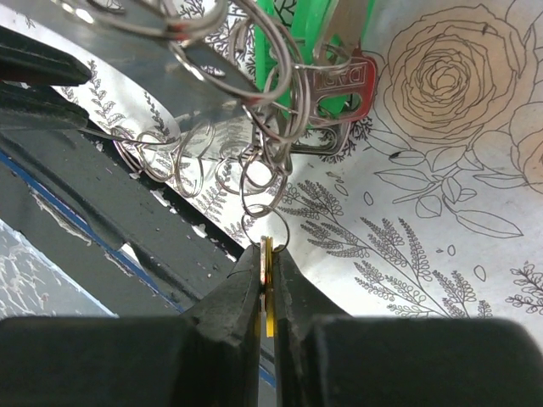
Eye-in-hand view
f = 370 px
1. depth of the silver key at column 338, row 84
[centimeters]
11.2 centimeters.
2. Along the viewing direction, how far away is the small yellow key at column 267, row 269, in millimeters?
116 millimeters.
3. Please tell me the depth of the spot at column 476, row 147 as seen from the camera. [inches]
4.4 inches.
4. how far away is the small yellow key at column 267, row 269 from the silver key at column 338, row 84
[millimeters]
61 millimeters.
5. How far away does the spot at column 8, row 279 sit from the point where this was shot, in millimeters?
299 millimeters.
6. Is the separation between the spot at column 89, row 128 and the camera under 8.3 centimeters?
Nope.
